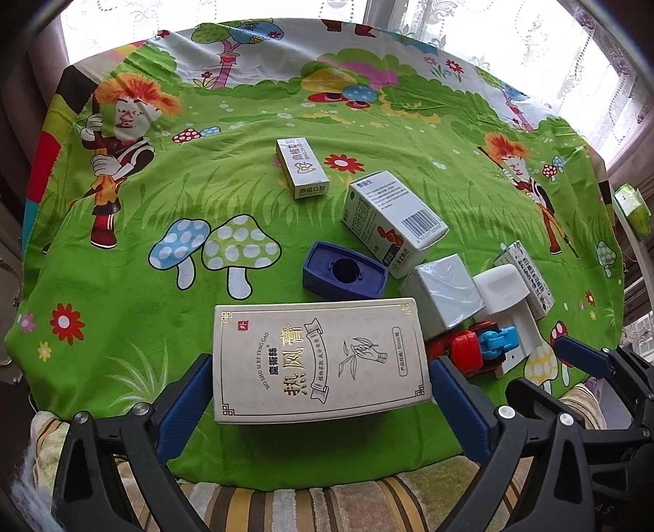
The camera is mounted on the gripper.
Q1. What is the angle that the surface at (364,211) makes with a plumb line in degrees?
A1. 1

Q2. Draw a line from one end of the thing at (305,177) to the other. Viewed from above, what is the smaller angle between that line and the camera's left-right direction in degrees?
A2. 72

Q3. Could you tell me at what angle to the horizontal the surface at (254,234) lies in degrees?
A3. 0

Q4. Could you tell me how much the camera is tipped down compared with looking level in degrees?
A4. 59

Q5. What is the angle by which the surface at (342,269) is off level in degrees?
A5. 12

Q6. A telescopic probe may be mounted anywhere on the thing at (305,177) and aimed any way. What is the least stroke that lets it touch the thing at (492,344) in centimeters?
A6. 16

